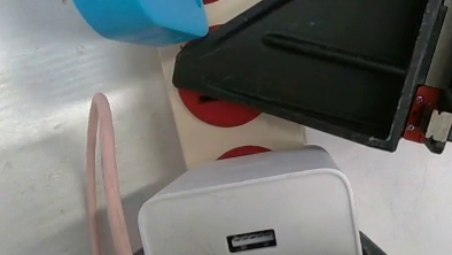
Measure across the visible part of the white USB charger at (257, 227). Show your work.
Real span ≈ 5.2 cm
Edge pixels: (143, 247), (355, 211)
Span in pixels = √((355 - 143)² + (247 - 211)²) = 215 px
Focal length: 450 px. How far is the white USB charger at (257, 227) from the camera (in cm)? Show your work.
Distance from the camera = focal length · real span / span in pixels = 450 · 5.2 / 215 = 10.9 cm
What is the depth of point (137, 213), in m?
0.18
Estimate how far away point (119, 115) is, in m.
0.18
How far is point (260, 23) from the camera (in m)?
0.14
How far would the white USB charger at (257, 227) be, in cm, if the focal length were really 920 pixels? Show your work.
Distance from the camera = focal length · real span / span in pixels = 920 · 5.2 / 215 = 22.3 cm
